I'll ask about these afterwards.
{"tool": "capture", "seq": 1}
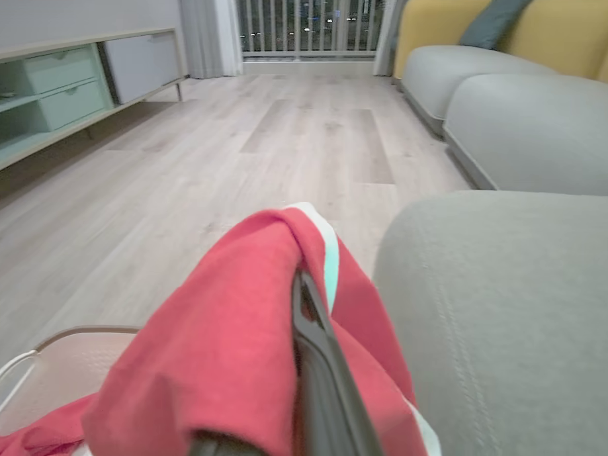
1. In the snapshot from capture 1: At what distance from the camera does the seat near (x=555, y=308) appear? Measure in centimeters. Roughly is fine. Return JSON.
{"value_cm": 31}
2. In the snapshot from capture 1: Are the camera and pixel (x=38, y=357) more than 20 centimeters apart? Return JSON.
{"value": true}
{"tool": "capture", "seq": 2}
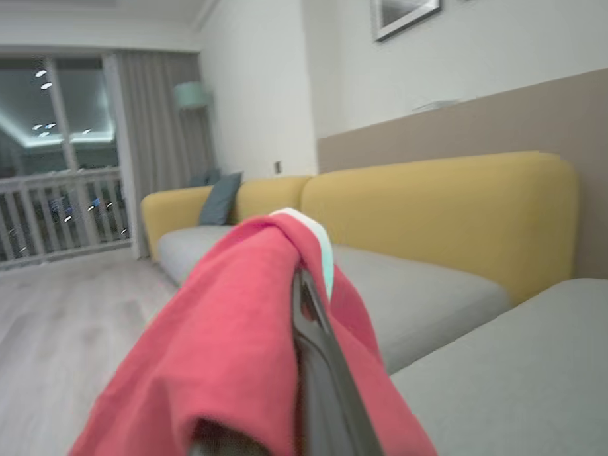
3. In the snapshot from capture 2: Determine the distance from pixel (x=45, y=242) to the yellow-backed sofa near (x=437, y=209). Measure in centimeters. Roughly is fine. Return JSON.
{"value_cm": 388}
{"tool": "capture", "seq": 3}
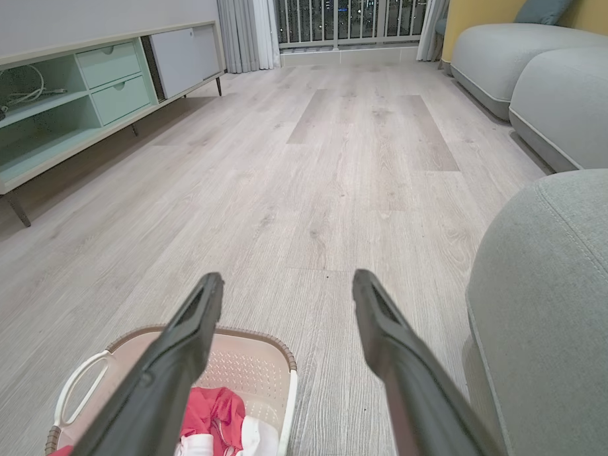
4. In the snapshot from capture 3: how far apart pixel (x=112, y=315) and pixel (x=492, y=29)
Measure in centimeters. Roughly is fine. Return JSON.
{"value_cm": 246}
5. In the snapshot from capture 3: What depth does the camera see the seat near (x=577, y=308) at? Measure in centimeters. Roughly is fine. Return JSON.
{"value_cm": 32}
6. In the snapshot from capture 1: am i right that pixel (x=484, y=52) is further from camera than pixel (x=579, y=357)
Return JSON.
{"value": true}
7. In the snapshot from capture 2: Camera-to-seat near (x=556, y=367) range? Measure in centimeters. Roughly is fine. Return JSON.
{"value_cm": 51}
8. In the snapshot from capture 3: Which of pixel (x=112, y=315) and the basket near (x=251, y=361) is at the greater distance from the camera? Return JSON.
{"value": "pixel (x=112, y=315)"}
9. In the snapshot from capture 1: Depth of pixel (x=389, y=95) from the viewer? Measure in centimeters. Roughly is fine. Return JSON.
{"value_cm": 280}
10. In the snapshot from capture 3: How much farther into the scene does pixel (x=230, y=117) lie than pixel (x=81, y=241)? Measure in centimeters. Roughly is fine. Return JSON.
{"value_cm": 112}
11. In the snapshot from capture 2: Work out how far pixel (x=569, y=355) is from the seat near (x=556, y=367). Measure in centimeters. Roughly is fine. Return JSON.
{"value_cm": 4}
